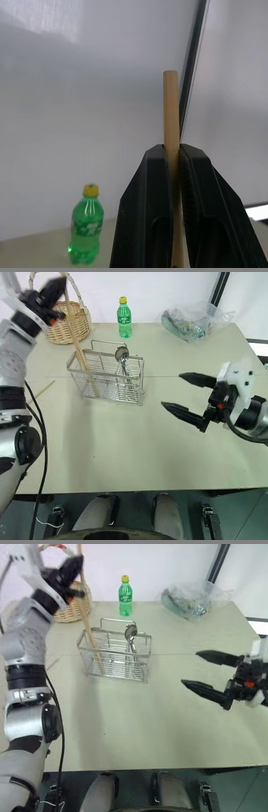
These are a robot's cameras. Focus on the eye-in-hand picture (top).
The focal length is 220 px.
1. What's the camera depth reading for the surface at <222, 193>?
64 millimetres
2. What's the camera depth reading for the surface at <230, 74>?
793 millimetres
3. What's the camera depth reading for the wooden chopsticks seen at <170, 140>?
91 millimetres
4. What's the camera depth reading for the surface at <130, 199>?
65 millimetres
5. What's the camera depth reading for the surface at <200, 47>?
734 millimetres
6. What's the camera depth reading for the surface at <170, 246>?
61 millimetres
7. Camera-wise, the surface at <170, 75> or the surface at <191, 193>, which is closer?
the surface at <191, 193>
